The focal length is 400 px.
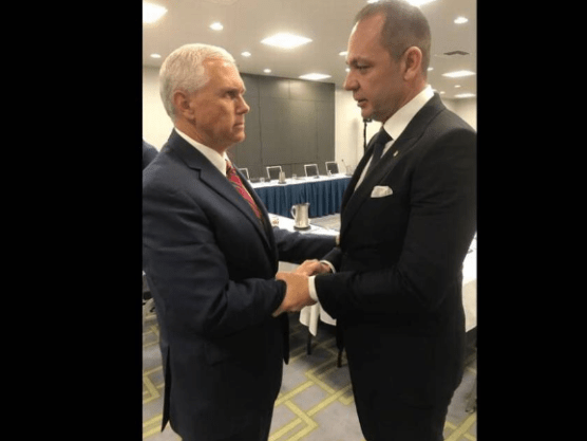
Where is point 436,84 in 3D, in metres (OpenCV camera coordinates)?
(4.41, -4.20, 12.27)

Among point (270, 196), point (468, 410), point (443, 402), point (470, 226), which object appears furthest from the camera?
point (270, 196)

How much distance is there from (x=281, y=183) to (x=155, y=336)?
489cm

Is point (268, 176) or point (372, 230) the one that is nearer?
point (372, 230)

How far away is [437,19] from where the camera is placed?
548 centimetres

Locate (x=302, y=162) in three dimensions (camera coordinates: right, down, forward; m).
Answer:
(0.27, -1.73, 11.85)

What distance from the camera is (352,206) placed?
1.07 meters

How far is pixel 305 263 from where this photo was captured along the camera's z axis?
1.27m

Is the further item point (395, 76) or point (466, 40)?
point (466, 40)

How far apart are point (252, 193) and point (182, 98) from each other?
1.30 ft

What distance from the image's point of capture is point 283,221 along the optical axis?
4214 millimetres

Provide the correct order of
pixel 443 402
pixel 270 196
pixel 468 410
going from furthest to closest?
pixel 270 196, pixel 468 410, pixel 443 402

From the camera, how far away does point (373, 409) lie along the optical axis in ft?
3.78

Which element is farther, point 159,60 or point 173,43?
point 159,60

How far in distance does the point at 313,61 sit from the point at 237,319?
28.0ft

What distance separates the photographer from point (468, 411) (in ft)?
7.60

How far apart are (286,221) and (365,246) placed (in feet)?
10.4

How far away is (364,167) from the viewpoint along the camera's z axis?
1207mm

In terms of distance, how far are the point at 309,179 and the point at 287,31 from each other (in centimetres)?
334

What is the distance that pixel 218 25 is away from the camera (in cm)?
571

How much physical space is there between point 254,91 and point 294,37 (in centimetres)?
400

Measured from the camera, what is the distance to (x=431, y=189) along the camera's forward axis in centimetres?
90

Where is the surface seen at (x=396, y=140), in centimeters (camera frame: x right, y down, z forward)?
(27, -21, 104)
